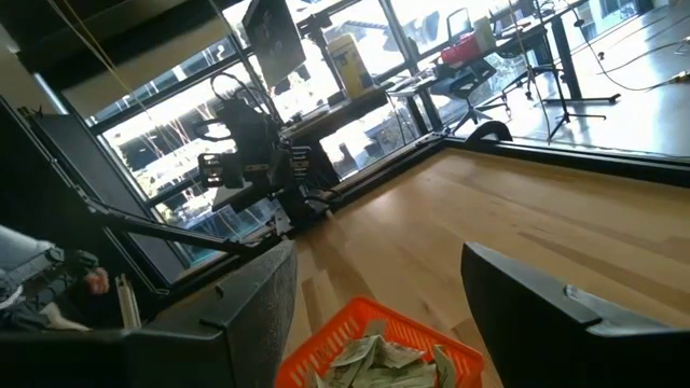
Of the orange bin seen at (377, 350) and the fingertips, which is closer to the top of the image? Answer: The fingertips.
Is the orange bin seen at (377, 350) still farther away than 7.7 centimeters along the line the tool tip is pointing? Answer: Yes.
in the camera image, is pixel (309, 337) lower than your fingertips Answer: Yes.
